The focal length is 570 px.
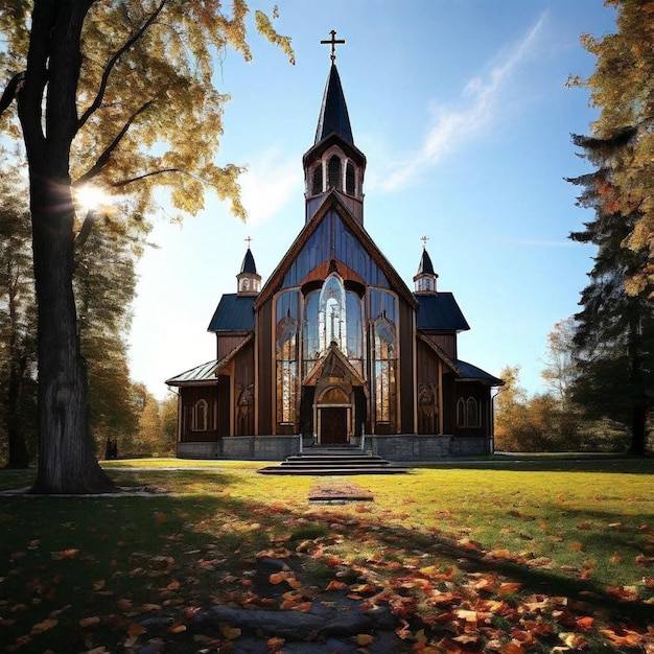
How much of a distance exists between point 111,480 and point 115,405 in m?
18.8

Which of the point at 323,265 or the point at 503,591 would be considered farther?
the point at 323,265

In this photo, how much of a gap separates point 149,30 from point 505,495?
1275 centimetres

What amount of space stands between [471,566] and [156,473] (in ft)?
40.3

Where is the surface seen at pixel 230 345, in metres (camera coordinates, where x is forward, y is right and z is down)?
(36.00, -6.12, 1.16)

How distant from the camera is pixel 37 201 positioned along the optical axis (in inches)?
450

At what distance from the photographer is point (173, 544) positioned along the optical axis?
21.5 feet

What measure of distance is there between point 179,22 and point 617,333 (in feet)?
83.2

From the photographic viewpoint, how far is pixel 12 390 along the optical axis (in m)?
24.5

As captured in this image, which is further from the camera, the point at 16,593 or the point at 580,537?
the point at 580,537

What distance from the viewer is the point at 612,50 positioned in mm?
12242

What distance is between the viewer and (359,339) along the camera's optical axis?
2808cm

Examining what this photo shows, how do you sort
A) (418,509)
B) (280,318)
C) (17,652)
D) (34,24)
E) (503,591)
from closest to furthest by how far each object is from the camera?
(17,652) → (503,591) → (418,509) → (34,24) → (280,318)

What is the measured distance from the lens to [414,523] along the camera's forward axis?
7.44 meters

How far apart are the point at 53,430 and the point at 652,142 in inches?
526

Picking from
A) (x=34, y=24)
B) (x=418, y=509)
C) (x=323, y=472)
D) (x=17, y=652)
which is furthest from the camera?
(x=323, y=472)

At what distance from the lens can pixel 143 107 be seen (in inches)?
534

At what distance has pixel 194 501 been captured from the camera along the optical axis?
9562 millimetres

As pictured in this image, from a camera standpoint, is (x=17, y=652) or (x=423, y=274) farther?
(x=423, y=274)

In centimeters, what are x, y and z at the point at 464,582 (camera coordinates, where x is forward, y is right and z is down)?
(509, 123, 229)

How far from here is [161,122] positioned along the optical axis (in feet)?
46.2

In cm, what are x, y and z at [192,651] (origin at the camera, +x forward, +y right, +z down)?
(390, -92, 223)

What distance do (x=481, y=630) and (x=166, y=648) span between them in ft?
7.39
